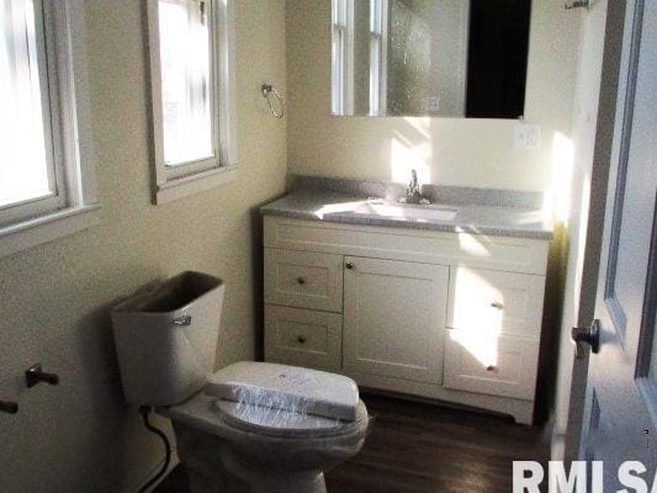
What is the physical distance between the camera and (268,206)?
2.91 m

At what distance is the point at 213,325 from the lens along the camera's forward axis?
7.11ft

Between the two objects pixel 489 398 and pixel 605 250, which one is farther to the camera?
pixel 489 398

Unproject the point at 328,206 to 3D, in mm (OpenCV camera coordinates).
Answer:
(-1, -184, 2963)

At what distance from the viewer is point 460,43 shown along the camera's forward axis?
286cm

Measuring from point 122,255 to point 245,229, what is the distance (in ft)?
3.05

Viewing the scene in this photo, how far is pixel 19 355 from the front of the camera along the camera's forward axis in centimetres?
161

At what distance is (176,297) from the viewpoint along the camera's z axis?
7.38ft

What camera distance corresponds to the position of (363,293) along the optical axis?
9.37ft

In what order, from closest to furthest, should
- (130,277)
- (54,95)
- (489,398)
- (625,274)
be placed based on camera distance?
(625,274) → (54,95) → (130,277) → (489,398)

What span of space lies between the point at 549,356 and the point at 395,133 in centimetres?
124

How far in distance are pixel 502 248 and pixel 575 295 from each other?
56cm

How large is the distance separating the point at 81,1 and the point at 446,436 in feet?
6.82

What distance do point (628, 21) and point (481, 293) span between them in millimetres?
1618

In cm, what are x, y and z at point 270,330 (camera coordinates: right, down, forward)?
(-27, 40, 304)

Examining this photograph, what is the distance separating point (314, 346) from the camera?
9.83ft

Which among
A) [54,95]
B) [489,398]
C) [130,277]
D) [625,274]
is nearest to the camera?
[625,274]

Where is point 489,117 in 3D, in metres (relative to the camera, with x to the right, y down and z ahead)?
(0.73, -0.58, 2.94)

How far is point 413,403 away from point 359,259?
2.31ft

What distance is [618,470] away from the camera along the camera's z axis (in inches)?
40.0

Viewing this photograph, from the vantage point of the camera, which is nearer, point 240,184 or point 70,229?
point 70,229

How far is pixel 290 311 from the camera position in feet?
9.80

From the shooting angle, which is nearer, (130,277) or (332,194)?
(130,277)
